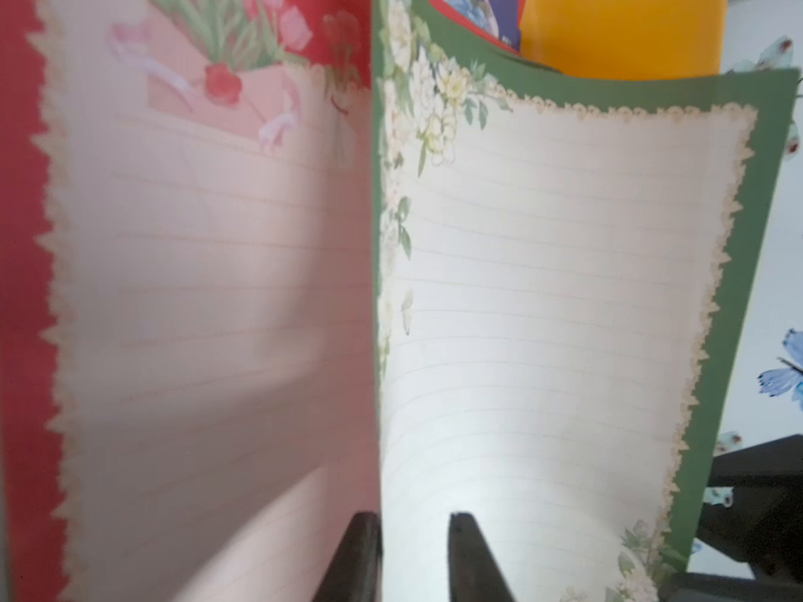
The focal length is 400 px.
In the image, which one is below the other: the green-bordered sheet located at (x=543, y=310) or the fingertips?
The fingertips appear below the green-bordered sheet located at (x=543, y=310) in the image.
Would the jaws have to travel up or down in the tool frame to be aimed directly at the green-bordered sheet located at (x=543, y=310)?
For pointing at the green-bordered sheet located at (x=543, y=310), the required vertical shift in the tool frame is up.
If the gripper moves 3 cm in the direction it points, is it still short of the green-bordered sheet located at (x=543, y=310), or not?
yep
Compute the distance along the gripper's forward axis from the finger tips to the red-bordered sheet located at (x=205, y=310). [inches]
Approx. 0.4 in.
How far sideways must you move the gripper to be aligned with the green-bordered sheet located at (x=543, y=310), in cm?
For the green-bordered sheet located at (x=543, y=310): 4.6 cm to the right.
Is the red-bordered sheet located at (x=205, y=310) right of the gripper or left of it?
Should be left.
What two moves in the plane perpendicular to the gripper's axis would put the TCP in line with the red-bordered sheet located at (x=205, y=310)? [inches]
Aligning the claw with the red-bordered sheet located at (x=205, y=310) in the gripper's own frame takes 1.7 in to the left and 1.9 in up.
